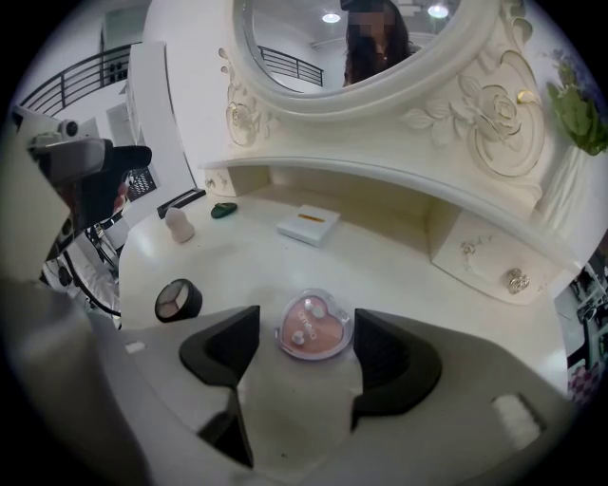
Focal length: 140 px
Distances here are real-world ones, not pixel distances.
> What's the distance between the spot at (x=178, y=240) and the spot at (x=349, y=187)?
31.4 centimeters
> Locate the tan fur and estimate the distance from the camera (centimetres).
This photo doesn't show any tan fur.
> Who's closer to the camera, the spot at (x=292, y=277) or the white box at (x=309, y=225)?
the spot at (x=292, y=277)
